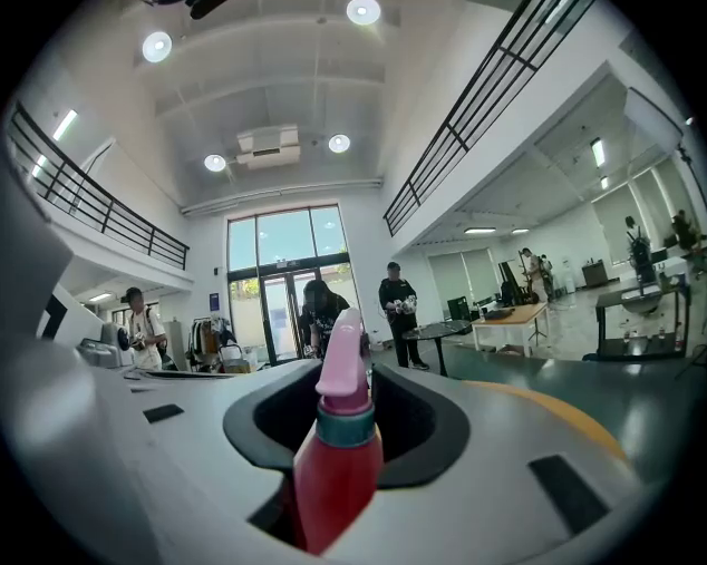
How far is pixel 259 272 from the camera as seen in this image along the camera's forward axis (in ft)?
13.059

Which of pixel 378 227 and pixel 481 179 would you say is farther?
pixel 378 227

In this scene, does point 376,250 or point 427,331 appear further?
point 376,250

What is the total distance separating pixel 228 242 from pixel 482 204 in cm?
612.2

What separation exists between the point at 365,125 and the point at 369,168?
133.6 centimetres

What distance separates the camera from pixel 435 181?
251.5cm

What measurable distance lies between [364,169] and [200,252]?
17.375 feet

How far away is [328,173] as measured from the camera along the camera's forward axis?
4.351 m

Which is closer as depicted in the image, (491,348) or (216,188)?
(491,348)

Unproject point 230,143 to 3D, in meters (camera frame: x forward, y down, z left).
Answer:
(2.830, -3.438, 3.026)

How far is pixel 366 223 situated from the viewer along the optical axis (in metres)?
4.496

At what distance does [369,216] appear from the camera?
4.545 meters

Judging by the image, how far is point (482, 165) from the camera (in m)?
1.473

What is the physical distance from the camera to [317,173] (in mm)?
4283

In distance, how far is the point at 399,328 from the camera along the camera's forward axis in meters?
2.278

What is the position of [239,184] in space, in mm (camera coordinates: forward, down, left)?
(3791, -2775, 3223)

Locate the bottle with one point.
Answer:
[336,449]

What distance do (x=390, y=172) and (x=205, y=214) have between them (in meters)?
5.342
